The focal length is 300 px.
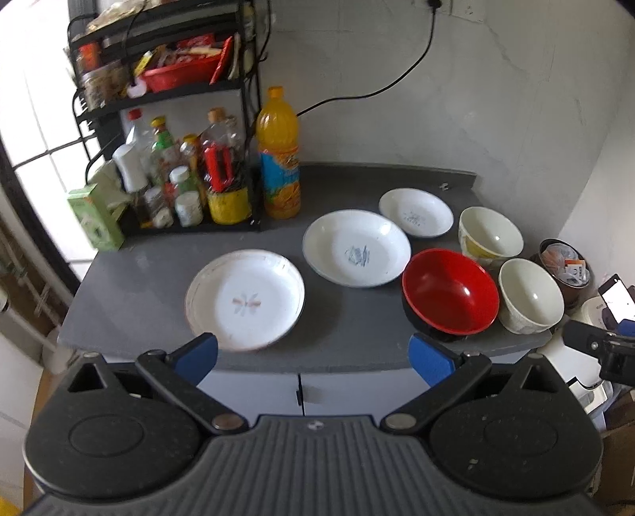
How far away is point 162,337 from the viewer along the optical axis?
1.440ft

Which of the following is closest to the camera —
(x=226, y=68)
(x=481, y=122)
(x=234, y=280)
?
(x=226, y=68)

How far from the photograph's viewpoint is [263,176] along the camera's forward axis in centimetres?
56.9

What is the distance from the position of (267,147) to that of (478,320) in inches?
18.79

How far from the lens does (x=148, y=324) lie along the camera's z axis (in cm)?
45.4

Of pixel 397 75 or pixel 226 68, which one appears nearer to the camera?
pixel 226 68

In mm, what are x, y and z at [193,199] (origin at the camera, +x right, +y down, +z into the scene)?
(-258, -135, 587)

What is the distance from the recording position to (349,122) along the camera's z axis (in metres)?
0.648

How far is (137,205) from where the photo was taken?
56.7 centimetres

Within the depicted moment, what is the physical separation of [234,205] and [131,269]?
264mm

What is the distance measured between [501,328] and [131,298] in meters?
0.698

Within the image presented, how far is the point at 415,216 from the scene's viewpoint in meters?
0.652

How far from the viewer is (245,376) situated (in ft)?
1.406

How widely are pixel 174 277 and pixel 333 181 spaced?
46.0cm

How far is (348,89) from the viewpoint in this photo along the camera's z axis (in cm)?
58.4

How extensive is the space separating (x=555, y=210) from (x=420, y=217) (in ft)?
2.263

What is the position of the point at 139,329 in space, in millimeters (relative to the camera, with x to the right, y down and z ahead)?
(-310, 118, 446)

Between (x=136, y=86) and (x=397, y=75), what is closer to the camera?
(x=136, y=86)

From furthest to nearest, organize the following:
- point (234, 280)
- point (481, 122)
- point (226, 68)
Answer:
1. point (481, 122)
2. point (234, 280)
3. point (226, 68)

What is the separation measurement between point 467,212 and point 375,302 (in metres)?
0.292

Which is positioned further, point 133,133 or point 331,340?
point 133,133

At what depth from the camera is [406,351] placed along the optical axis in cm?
43.0

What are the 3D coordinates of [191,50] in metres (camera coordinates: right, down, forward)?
(-0.244, -0.424, 0.436)
